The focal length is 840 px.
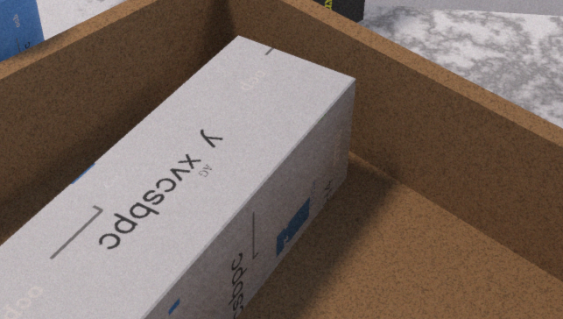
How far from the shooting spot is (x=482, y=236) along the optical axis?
0.41 metres

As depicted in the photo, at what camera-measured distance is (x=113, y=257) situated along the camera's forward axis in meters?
0.31

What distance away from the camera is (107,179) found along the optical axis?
13.39 inches

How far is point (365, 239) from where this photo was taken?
16.03 inches

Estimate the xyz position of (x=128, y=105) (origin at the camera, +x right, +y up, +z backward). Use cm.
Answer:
(-8.3, 2.9, -45.1)

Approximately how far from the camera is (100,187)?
1.105 ft

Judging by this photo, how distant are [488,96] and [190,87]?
0.443 ft

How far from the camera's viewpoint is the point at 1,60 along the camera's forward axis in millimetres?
392

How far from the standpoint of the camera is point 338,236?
40.9 cm

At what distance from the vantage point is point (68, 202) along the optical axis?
0.33m

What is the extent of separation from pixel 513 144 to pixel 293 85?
102 millimetres

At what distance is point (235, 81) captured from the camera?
1.276 ft

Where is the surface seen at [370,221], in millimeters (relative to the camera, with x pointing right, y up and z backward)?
(44, -31, -416)

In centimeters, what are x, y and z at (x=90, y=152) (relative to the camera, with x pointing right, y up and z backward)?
(-10.2, 0.4, -44.7)

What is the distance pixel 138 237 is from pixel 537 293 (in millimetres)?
187
